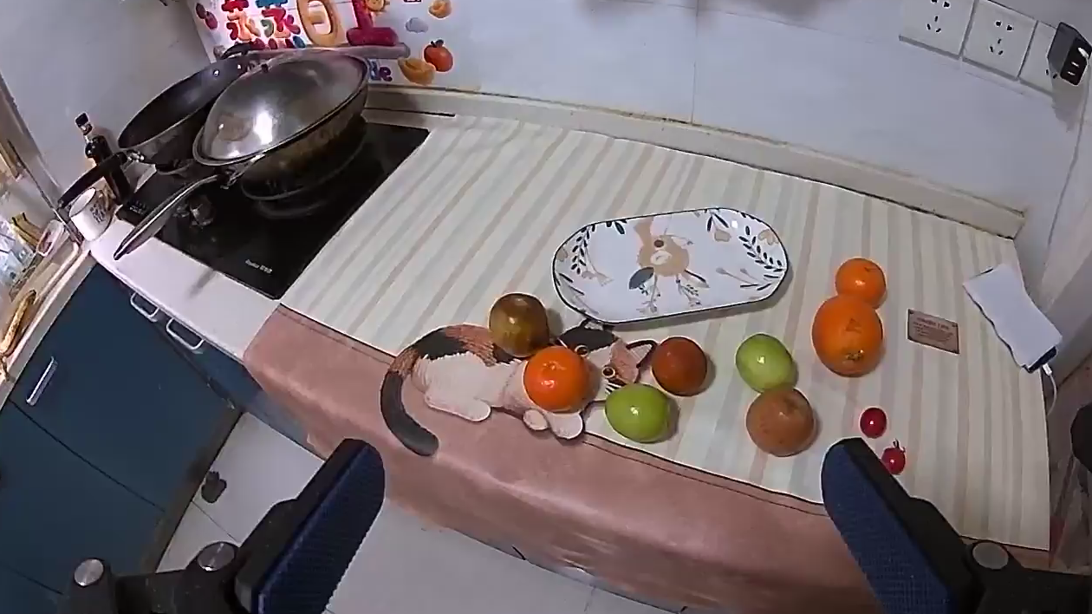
the oval floral plate estimated length = 11.0 inches.
further back: the oval floral plate or the big orange at <846, 329> = The oval floral plate.
the green fruit at <639, 411> - width = 2.4 inches.
